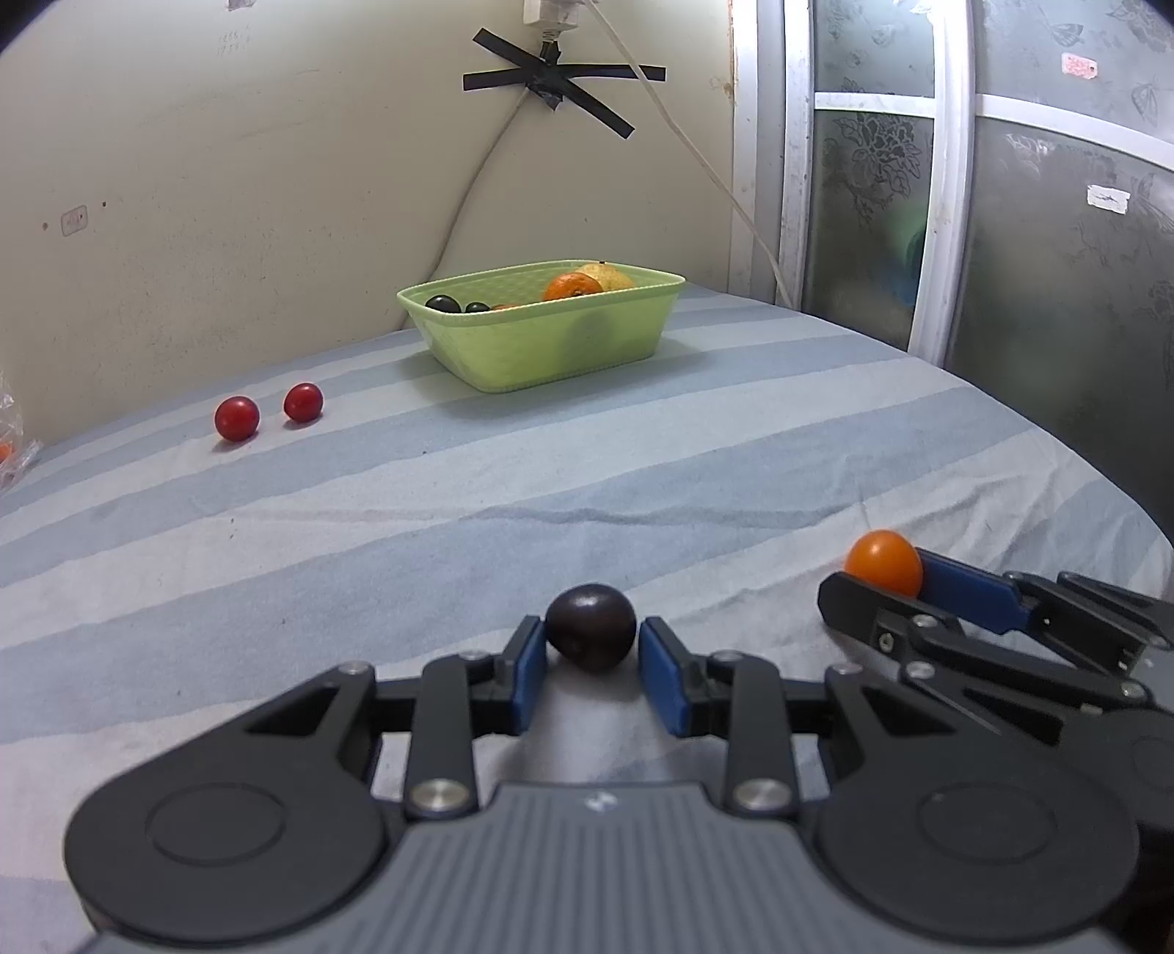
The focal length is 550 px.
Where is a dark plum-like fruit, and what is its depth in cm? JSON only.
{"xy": [591, 637], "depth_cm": 14.2}
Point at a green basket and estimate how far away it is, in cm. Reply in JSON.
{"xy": [544, 346], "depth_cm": 30.6}
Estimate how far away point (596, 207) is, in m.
0.536
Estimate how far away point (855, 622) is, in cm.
15.4
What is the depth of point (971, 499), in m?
0.222
